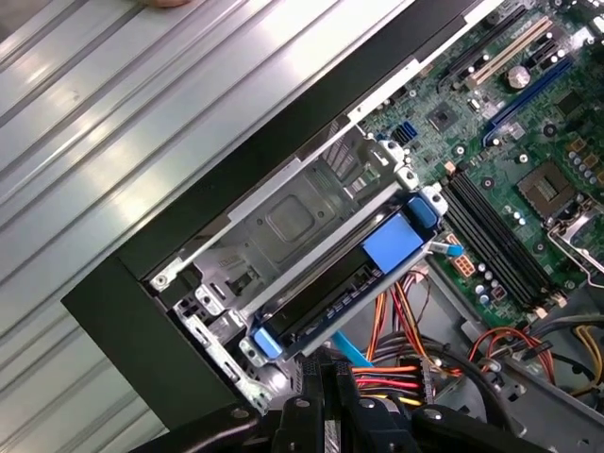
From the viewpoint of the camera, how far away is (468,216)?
0.326 m

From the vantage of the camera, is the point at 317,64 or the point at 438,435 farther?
the point at 317,64

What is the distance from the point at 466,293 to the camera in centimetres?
33.4

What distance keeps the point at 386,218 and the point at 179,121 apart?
0.242 meters

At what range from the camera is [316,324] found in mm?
201

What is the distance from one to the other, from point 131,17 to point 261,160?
280 millimetres

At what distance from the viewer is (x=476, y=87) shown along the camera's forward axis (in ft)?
1.073

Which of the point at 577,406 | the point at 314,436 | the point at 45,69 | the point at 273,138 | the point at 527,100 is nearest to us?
the point at 314,436

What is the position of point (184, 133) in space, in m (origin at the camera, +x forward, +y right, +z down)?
(0.350, -0.111, -0.092)

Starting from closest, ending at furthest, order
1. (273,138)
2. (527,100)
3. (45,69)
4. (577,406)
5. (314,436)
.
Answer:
(314,436) → (273,138) → (577,406) → (527,100) → (45,69)

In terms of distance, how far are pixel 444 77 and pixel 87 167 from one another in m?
0.336

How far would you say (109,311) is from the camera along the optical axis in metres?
0.176

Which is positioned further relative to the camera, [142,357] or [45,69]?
[45,69]

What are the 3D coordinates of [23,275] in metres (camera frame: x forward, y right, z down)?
(0.350, -0.264, 0.041)

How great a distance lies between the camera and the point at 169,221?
17.5cm

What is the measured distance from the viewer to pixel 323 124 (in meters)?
0.177

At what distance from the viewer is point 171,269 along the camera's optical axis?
0.598 feet

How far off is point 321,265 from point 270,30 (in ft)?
0.851

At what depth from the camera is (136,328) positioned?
0.176 metres

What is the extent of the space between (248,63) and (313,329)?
264 mm

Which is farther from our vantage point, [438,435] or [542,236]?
[542,236]

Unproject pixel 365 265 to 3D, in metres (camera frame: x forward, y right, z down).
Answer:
(0.196, 0.033, 0.018)

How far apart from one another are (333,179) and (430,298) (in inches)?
5.55
